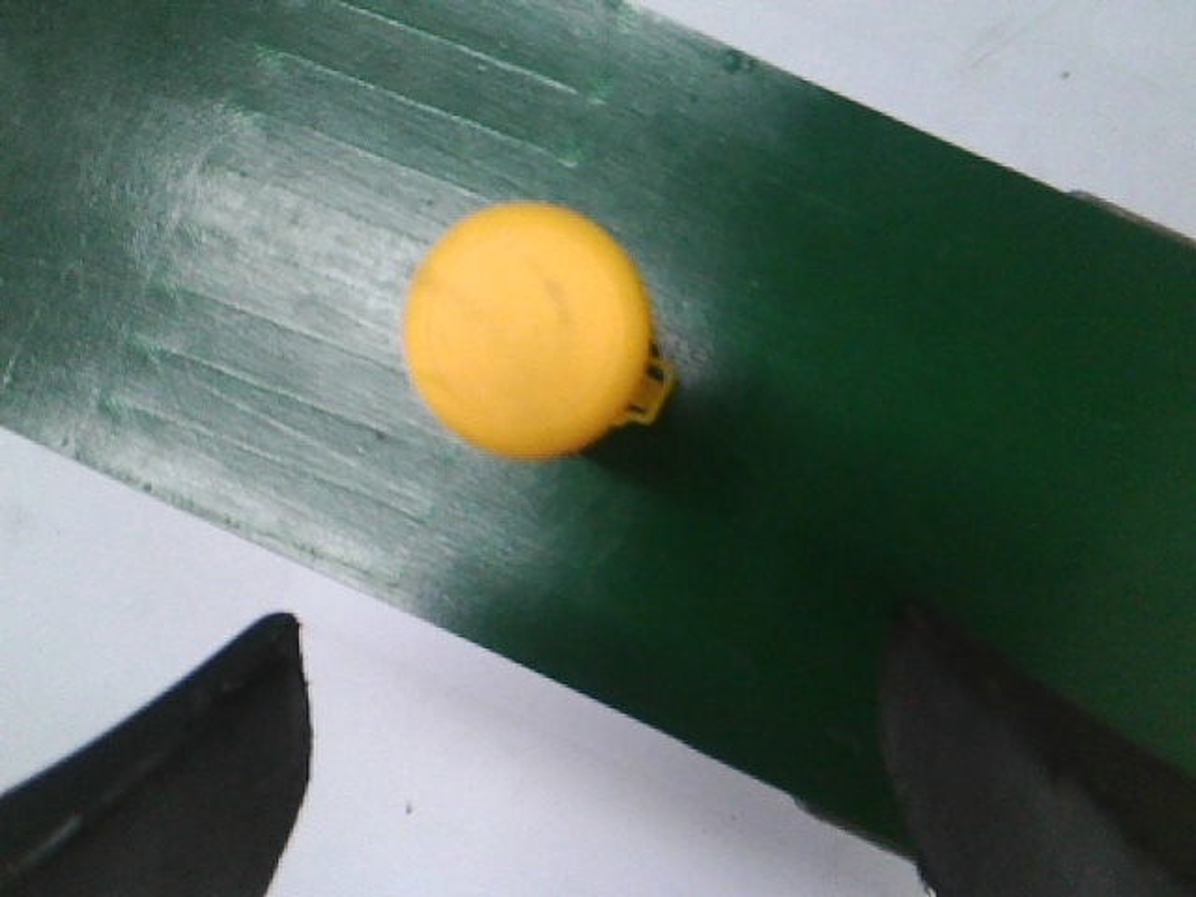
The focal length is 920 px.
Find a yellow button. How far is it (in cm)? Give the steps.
Location: (533, 355)
Edges: (489, 208), (566, 451)
Span in the image = √((566 − 489)² + (451 − 208)²) = 255 px
Actual span ≈ 2.9 cm
Depth = focal length × actual span ÷ span in the image = 920 × 2.9 ÷ 255 = 10.5 cm
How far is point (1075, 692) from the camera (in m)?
0.210
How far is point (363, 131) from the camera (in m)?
0.211
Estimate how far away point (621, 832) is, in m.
0.281
